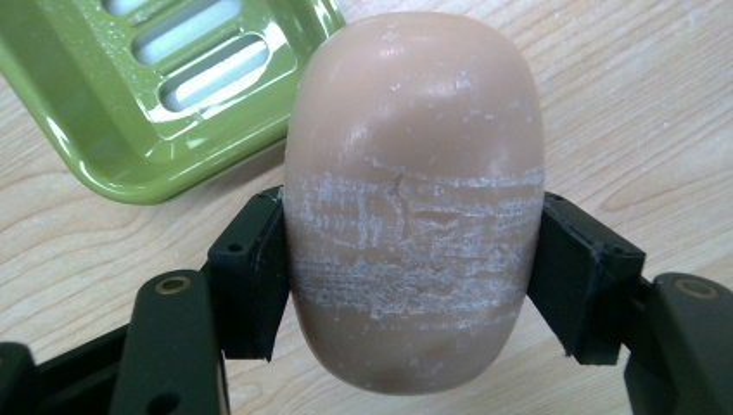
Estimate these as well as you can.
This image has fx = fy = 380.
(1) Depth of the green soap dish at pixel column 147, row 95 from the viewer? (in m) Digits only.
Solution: 0.133
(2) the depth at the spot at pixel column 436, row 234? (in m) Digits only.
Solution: 0.072
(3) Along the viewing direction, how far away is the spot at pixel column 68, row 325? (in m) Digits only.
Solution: 0.169
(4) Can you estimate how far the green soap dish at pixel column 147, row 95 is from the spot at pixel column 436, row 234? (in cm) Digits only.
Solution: 11.9
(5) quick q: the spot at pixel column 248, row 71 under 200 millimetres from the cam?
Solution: yes
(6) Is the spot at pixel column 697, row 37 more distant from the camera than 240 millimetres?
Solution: no
